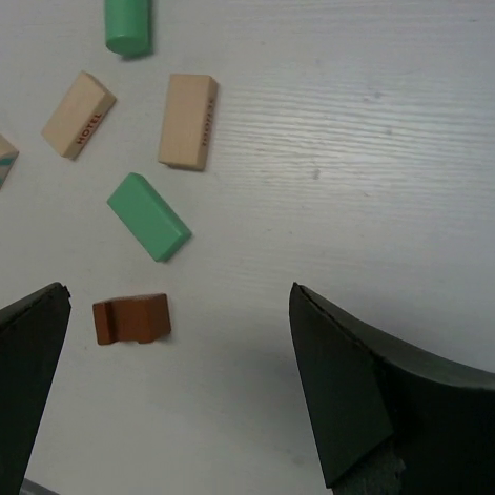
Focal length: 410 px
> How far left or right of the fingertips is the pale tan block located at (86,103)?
left: 7 cm
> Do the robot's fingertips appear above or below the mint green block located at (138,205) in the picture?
below
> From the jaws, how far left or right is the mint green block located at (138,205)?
left: 3 cm
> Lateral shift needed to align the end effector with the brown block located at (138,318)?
left: 3 cm
